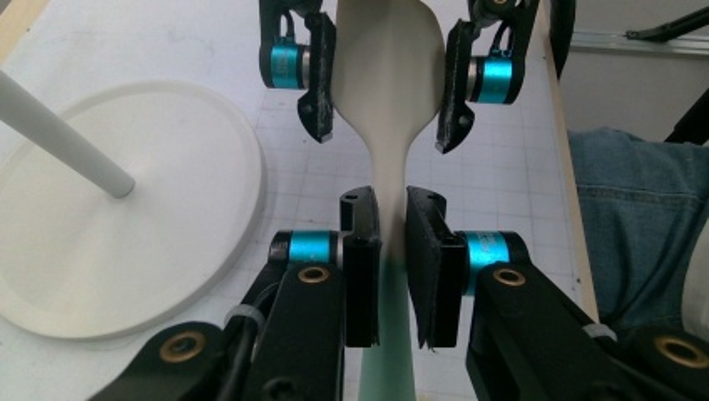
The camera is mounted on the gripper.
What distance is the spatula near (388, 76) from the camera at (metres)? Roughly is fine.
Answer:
I'd estimate 0.11 m.
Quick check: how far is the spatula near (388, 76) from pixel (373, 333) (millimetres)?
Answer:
72 mm
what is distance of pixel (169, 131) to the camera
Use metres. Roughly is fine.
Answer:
About 0.29 m from the camera.
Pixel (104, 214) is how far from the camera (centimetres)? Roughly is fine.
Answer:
Roughly 26 cm.
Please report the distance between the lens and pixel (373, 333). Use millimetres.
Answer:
79 mm.
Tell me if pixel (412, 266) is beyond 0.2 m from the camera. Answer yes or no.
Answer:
No.
